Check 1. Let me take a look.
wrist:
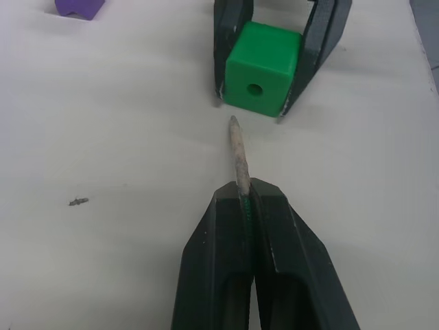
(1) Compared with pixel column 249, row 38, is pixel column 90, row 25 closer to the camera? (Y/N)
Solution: N
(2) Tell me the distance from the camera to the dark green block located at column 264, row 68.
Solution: It's 0.11 m away.
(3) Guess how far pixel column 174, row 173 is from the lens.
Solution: Around 0.11 m.
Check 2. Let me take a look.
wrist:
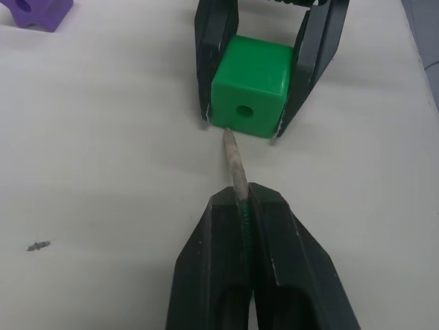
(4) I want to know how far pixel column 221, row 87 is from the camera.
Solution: 0.12 m or so.
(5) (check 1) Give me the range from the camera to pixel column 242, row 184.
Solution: Around 0.09 m.
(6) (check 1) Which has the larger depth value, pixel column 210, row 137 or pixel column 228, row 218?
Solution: That's pixel column 210, row 137.
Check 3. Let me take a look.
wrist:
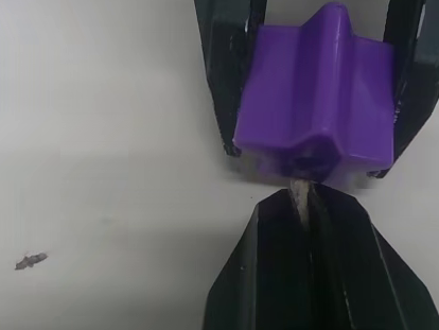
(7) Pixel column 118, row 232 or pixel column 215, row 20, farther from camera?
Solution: My answer is pixel column 118, row 232.
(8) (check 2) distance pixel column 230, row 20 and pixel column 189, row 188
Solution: 0.07 m or so.
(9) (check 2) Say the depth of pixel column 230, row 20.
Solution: Close to 0.13 m.
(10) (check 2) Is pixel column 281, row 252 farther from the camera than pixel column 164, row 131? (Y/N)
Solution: N
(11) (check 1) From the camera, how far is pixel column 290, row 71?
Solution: 0.11 m from the camera.
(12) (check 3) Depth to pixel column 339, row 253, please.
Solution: 0.07 m, roughly.
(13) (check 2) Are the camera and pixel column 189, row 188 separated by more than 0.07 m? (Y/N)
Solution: Y
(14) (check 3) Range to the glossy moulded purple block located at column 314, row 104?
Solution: It's roughly 0.08 m from the lens.
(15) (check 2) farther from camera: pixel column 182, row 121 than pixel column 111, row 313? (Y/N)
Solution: Y
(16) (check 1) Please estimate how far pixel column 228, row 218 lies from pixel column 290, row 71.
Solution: My estimate is 0.07 m.
